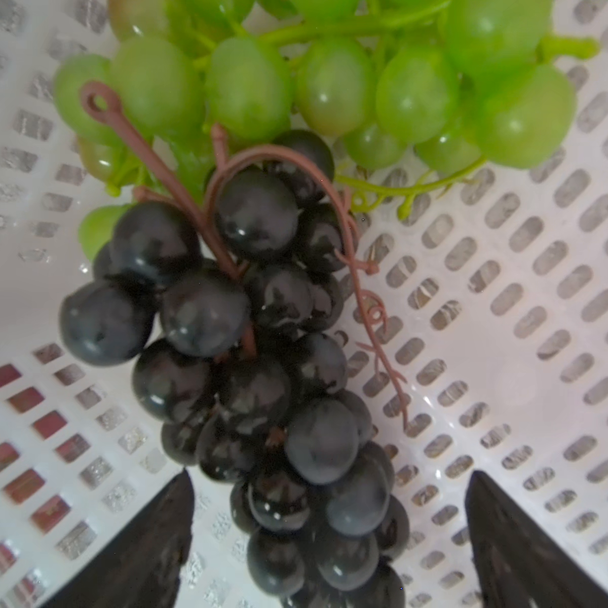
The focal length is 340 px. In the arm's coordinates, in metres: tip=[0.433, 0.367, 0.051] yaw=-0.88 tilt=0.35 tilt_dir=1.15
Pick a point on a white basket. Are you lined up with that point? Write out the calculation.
White basket: pixel (593, 290)
Going straight down, the gripper lands at: (326, 493)
Error right in the image: about 0.074 m
Error up in the image: about 0.052 m
Image right, in the arm's axes = (cos(yaw), sin(yaw)) = (cos(-0.88), sin(-0.88)) = (0.637, -0.771)
Image up, in the arm's axes = (-sin(yaw), cos(yaw)) = (0.771, 0.637)
Move = error right * image right + error up * image up = 0.074 * (0.637, -0.771) + 0.052 * (0.771, 0.637) = (0.087, -0.024) m
Goal = tip + move = (0.433, 0.367) + (0.087, -0.024) = (0.520, 0.343) m
Length of the move = sqrt(0.087^2 + (-0.024)^2) = 0.090 m
Lined up (within 0.02 m)? 0.090 >= 0.02, so no
